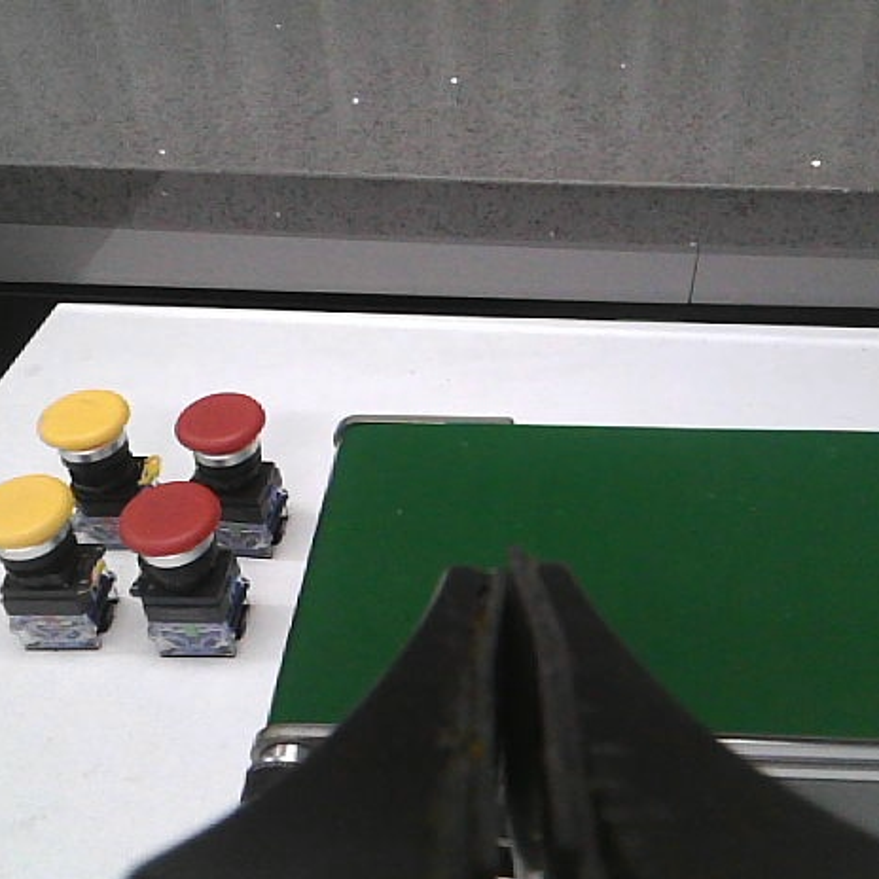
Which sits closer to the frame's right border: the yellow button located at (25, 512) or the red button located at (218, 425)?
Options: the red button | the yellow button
the red button
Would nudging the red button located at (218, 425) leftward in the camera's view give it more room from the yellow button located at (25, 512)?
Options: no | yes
no
